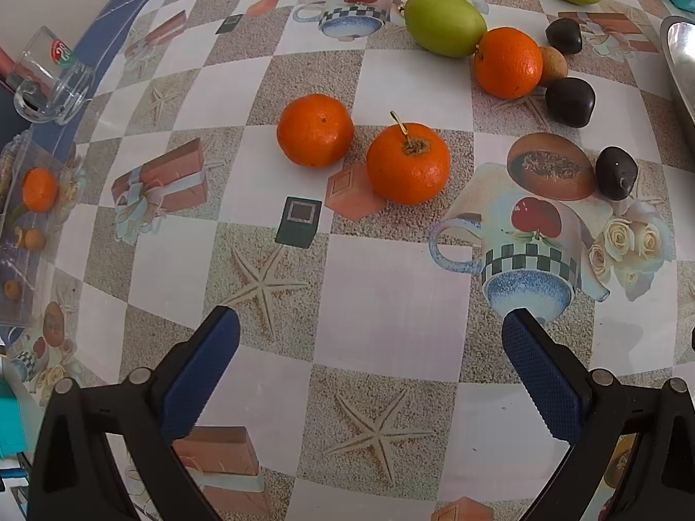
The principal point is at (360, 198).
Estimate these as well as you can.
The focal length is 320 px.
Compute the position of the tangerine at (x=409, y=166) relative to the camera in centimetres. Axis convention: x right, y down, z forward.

(1.6, -1.9, 12.2)

